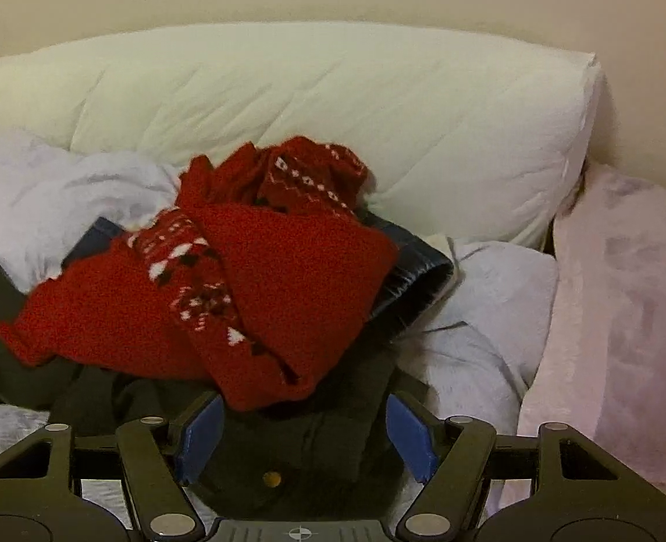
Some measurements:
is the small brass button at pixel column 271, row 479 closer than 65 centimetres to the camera Yes
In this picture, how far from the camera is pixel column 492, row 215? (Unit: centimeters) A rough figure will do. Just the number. 48
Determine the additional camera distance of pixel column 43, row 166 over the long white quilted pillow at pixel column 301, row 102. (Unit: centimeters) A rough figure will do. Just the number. 18
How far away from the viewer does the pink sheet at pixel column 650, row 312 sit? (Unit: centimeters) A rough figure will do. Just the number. 36
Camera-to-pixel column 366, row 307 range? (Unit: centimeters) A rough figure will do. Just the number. 36
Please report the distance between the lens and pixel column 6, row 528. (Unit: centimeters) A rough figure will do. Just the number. 4
